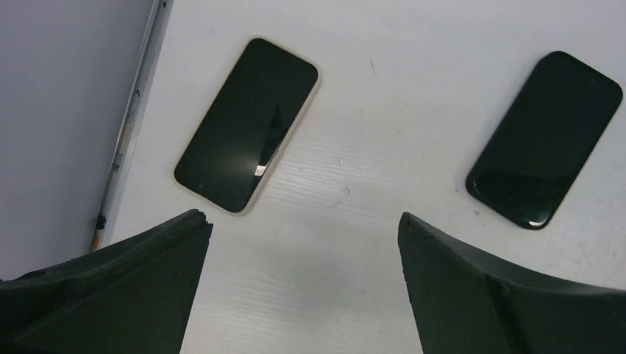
**The phone at (535, 154) width (centimeters)? No need to be exact. Leave out the unit.**
8

**Let me know the length of the phone at (535, 154). Use centimeters. No need to be exact. Leave out the unit.**
15

